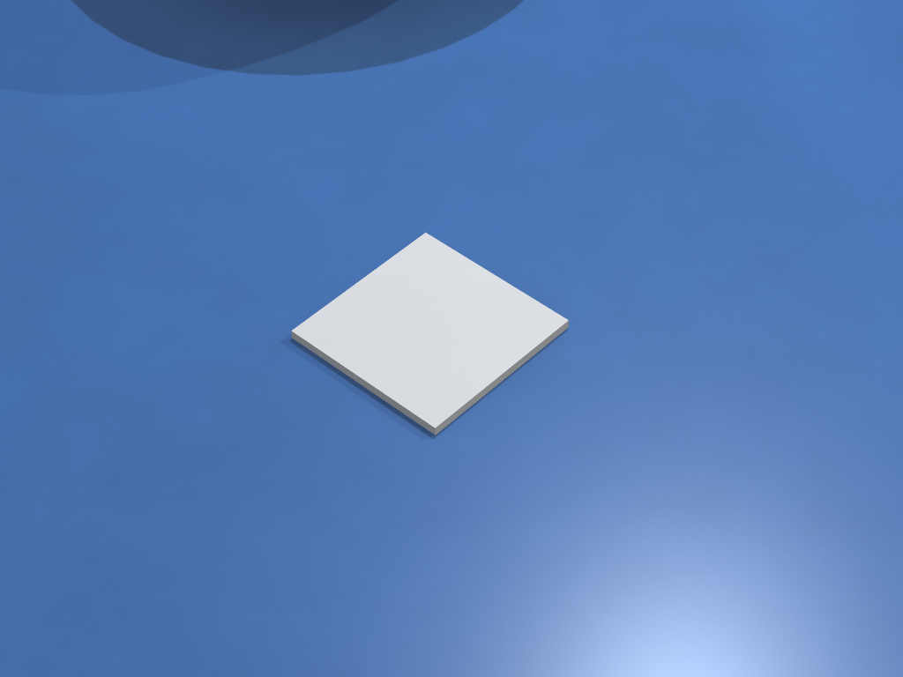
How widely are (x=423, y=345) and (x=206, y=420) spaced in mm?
70

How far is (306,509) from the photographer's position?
573 millimetres

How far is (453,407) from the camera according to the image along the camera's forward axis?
1.957 ft

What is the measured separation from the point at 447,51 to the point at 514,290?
129 millimetres

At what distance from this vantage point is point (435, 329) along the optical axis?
2.033 feet

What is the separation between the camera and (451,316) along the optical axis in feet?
2.046

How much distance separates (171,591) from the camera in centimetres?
55.3

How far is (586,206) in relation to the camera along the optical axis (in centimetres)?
66.4

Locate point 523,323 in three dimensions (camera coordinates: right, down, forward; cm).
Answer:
(2.2, -0.4, 62.1)

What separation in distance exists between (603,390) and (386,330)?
2.74 inches

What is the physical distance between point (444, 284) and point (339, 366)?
47 millimetres

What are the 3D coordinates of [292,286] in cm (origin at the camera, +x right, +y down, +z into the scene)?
(-5.0, -1.7, 63.9)

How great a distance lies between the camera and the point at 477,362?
609 millimetres

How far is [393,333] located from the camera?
2.029 feet

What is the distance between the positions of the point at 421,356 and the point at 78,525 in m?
0.115

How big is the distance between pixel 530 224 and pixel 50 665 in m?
0.219

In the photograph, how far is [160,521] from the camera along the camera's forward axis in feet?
1.873

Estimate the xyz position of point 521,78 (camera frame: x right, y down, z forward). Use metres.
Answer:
(0.025, -0.092, 0.712)
